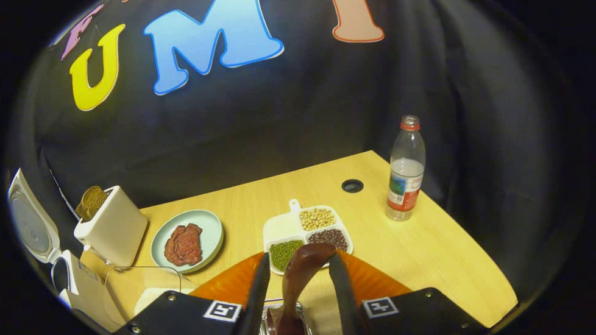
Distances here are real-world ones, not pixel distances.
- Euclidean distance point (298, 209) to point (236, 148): 23.1 cm
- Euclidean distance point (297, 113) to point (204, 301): 44.7 cm
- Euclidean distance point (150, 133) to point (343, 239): 54.4 cm
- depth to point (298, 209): 40.9 cm
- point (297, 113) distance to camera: 45.1 cm
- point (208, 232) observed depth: 39.3 cm
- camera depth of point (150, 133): 40.3 cm
